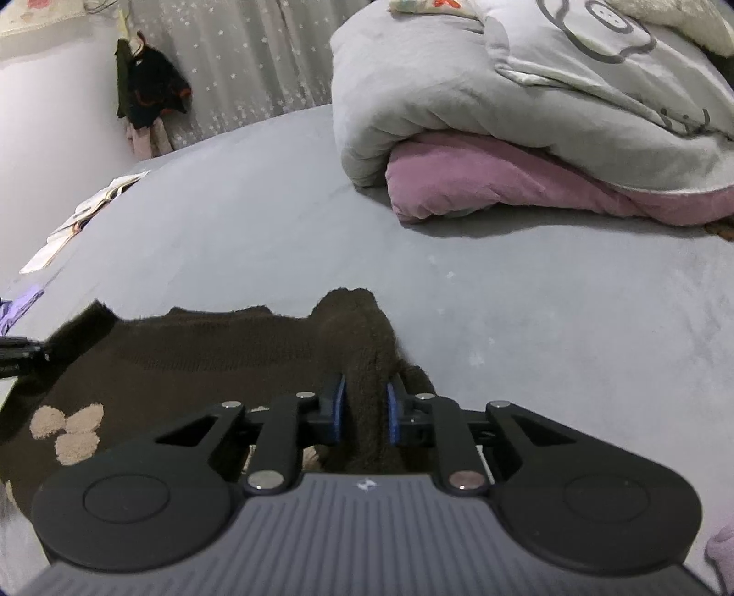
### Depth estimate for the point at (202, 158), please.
Roughly 37.0 inches.

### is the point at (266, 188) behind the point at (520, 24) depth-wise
yes

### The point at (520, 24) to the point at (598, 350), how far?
approx 11.3 inches

